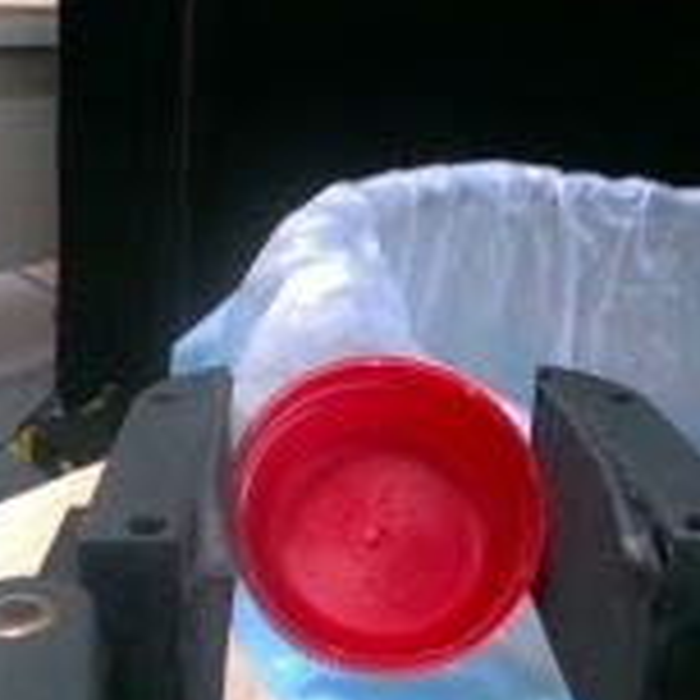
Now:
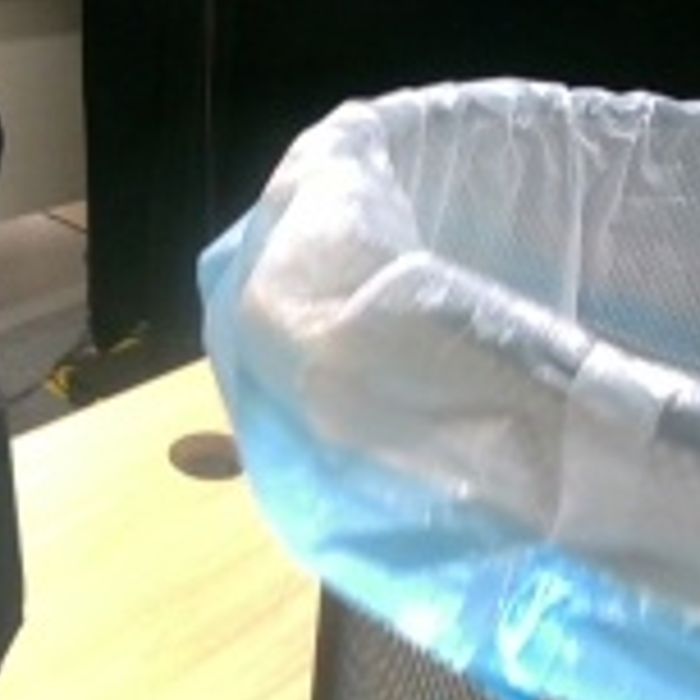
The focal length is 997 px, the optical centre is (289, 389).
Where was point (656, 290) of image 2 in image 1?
[649, 383]
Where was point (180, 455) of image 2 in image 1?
hidden
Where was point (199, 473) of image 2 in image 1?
hidden
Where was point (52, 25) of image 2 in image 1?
[27, 86]
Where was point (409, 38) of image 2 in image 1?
[384, 111]
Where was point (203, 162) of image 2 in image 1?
[176, 226]
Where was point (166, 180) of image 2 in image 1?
[138, 243]
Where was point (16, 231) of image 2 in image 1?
out of view
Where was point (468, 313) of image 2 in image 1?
hidden
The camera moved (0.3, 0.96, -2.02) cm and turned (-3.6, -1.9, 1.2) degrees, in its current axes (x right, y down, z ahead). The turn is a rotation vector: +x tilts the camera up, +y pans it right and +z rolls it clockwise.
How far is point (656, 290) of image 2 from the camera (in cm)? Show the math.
Same point in image 1: (649, 383)
Lens distortion: small
Without the rotation = (649, 383) rotated by (3.6, 1.9, -1.2) degrees = (687, 312)
Parallax in x = 687 - 656 = 31 px
Pixels from centre = 687 - 289 = 398 px
Depth = (focal length * move right - pixels from centre * move ahead) / parallax = (997 * 0.3 - 398 * (-2.02)) / 31 = (299.1 - (-803.96)) / 31 = 1103.06 / 31 = 35.6 cm
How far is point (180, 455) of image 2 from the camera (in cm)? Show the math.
Same point in image 1: hidden, so can't triangulate
Depth by eye ~ 59.0 cm
